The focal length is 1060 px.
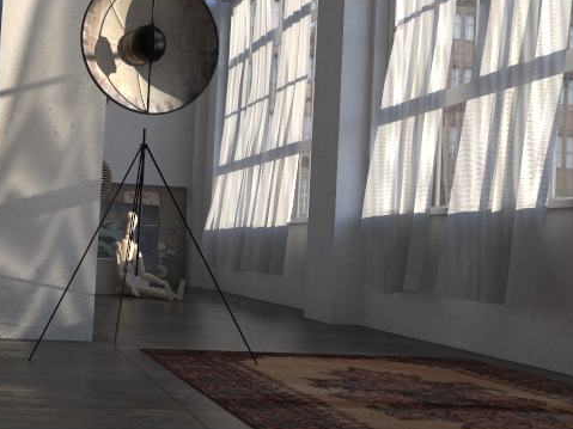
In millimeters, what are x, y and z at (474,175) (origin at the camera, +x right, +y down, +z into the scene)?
(1057, -225, 6081)

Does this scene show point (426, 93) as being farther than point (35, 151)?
Yes

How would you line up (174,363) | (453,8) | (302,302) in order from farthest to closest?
(302,302)
(453,8)
(174,363)

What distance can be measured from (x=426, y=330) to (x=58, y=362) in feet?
10.3

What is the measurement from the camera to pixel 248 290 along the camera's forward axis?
1227 cm

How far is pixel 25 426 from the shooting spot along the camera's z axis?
9.75 feet

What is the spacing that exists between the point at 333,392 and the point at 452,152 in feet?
10.9

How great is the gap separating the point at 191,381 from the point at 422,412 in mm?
964

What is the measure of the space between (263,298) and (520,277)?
6.38 metres

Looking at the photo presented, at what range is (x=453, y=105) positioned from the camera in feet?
23.3

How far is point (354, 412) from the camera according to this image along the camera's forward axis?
3588 mm

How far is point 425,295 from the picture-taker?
7.09 m

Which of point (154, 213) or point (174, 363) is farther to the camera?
point (154, 213)

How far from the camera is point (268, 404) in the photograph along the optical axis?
3.65 meters

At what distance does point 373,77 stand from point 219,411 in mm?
5183

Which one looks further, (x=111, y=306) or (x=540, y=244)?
(x=111, y=306)

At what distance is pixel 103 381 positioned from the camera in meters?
4.03

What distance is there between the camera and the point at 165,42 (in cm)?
527

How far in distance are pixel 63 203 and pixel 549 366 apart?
2669mm

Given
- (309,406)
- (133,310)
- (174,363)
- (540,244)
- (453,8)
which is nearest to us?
(309,406)

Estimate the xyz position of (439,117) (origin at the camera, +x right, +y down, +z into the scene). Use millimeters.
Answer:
(972, -621, 6841)

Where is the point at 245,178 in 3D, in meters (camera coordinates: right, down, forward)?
(-0.46, -0.40, 11.85)

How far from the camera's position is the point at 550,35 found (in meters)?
5.55
